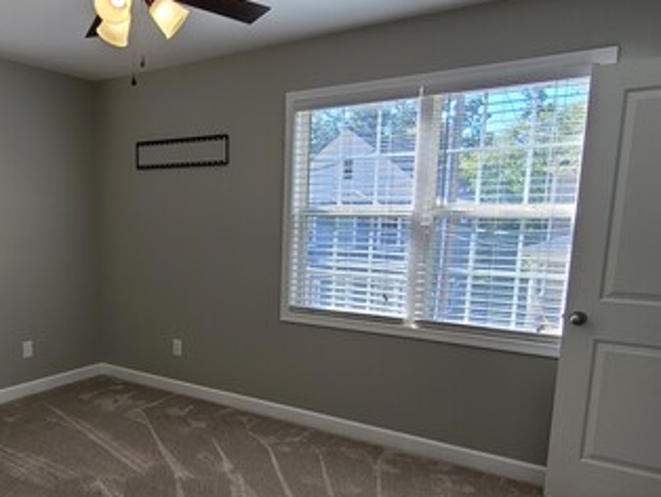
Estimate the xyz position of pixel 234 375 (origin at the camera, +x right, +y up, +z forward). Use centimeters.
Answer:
(-73, -94, 389)

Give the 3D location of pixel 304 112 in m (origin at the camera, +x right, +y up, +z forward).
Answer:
(-0.22, 0.84, 3.63)

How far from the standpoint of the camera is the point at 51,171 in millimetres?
3929

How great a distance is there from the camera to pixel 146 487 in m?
2.59

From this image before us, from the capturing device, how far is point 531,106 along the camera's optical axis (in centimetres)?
311

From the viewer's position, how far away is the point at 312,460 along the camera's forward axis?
3.13m

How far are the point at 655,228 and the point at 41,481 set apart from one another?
3.14m

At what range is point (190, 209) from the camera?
13.1ft

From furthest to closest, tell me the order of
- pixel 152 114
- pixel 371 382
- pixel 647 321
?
pixel 152 114, pixel 371 382, pixel 647 321

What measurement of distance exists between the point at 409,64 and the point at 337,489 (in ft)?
7.66

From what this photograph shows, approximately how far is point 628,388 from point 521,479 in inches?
28.8

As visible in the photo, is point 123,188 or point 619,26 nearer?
point 619,26

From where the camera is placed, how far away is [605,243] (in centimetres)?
286

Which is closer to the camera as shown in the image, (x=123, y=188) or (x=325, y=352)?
(x=325, y=352)

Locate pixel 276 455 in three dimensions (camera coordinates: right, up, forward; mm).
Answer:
(-338, -1225, 3140)

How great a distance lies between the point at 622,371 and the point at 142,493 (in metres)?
2.34

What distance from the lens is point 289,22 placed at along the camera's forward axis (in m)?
3.27

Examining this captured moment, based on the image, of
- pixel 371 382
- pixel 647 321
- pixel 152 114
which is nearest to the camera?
pixel 647 321

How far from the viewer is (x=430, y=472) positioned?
3.12 m

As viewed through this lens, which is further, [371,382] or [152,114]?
[152,114]

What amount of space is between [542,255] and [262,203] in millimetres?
1680

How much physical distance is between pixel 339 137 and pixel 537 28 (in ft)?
3.65

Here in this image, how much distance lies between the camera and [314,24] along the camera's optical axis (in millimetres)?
3330
